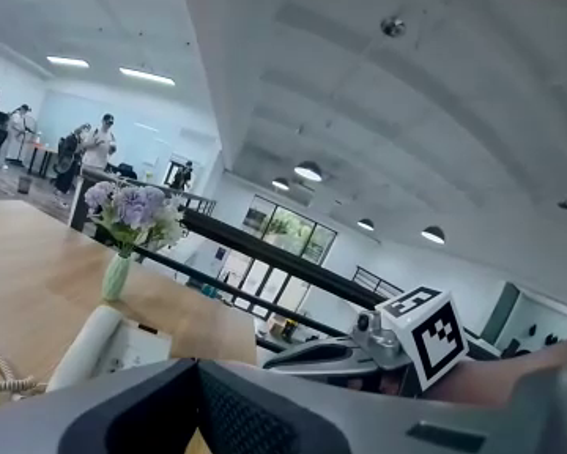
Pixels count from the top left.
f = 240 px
How do the spot at pixel <367, 363> and the spot at pixel <317, 402> compare, which is closer to the camera?
Answer: The spot at pixel <317, 402>.
How far into the scene is the spot at pixel <270, 234>, counting from the camera?
Answer: ~601 cm.
Estimate depth: the spot at pixel <366, 161>.
Answer: ~509 cm.
Depth of the spot at pixel <364, 57> from the viewer?
Answer: ~297 cm.
What distance separates the spot at pixel <370, 114> from the camera?
Answer: ~391 cm.
Estimate the real-world distance between the spot at pixel <328, 308> and the spot at pixel <364, 57>.
Answer: ~555 cm.
depth from camera for the spot at pixel <328, 308>
Answer: ~644 cm.
